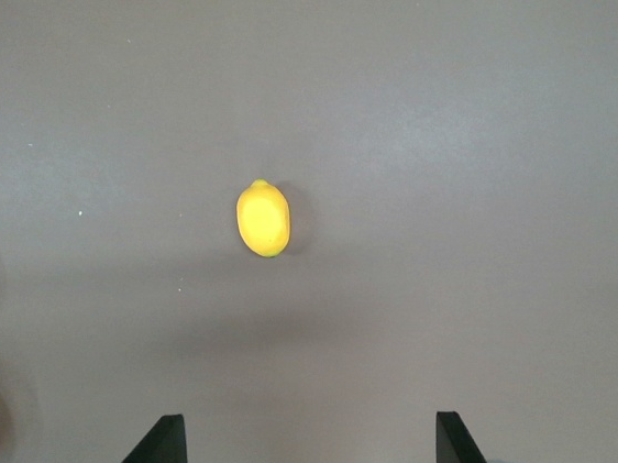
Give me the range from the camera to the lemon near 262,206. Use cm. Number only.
47.9
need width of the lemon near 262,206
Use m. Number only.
0.059
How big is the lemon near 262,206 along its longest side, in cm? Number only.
8.8
